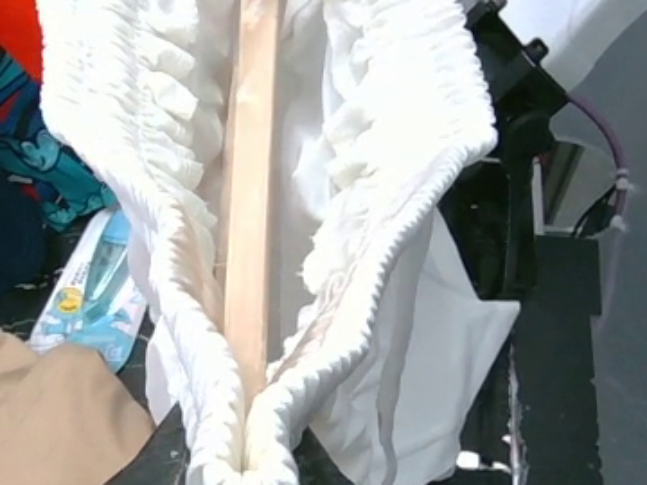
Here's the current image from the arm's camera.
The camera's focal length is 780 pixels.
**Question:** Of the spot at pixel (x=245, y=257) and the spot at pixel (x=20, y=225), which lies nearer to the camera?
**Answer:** spot at pixel (x=245, y=257)

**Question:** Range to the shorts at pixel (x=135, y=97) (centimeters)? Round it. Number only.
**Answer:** 14

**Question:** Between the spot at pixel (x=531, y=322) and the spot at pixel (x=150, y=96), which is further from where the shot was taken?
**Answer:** spot at pixel (x=531, y=322)

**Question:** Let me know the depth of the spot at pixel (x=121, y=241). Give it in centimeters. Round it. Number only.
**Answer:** 59

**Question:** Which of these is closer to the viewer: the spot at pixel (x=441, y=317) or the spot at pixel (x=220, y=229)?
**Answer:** spot at pixel (x=220, y=229)

